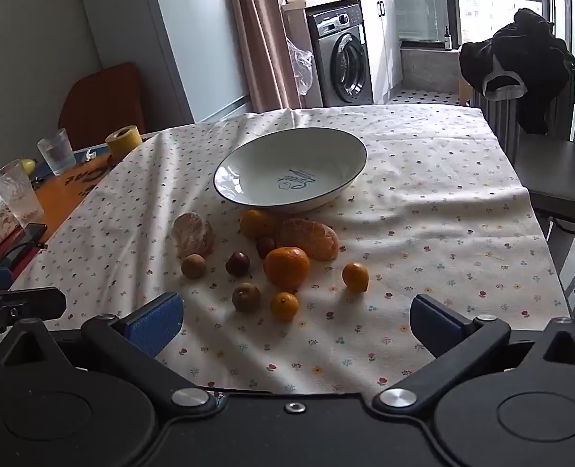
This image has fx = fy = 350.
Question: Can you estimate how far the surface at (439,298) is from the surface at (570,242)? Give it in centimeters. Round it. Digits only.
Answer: 121

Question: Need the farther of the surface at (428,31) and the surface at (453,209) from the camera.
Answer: surface at (428,31)

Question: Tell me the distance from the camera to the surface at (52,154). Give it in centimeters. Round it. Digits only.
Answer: 74

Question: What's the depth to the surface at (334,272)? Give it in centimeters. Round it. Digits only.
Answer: 35

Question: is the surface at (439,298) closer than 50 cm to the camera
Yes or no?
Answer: Yes.

